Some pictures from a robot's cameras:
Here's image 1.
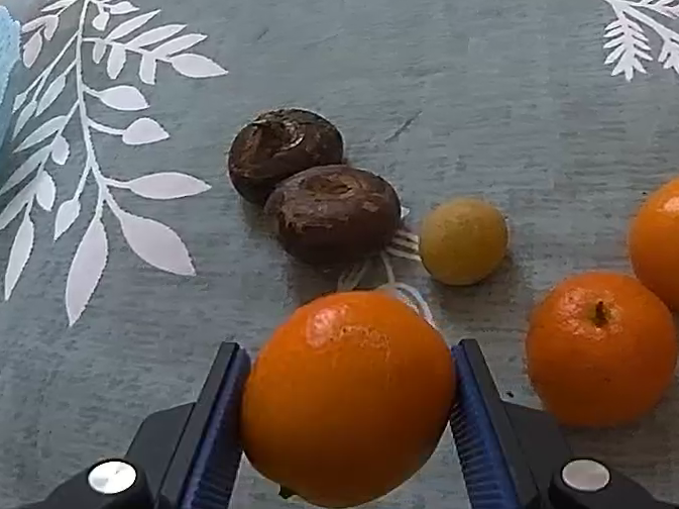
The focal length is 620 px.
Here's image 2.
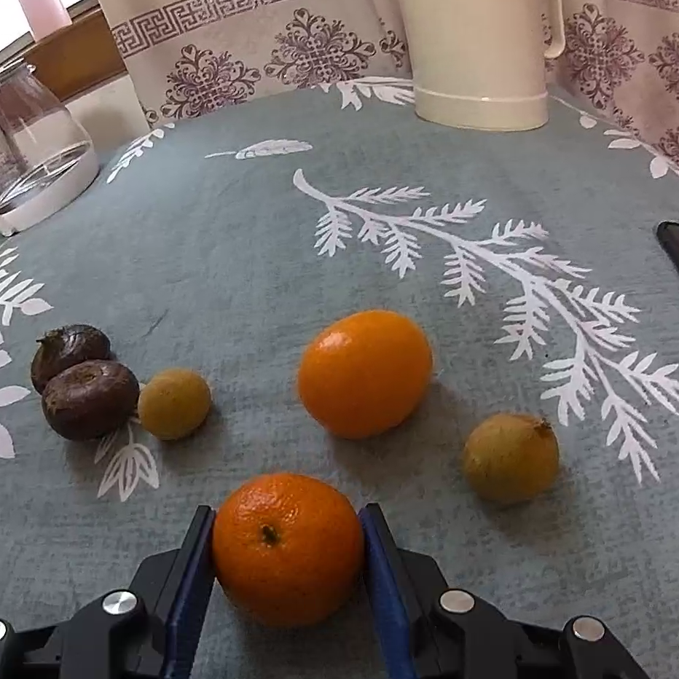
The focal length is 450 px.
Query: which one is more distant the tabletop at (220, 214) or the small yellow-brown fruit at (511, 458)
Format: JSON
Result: {"answer": "tabletop"}
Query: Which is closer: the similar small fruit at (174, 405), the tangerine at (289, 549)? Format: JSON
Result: {"answer": "tangerine"}
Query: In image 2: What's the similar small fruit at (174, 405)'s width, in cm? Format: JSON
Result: {"answer_cm": 2.9}
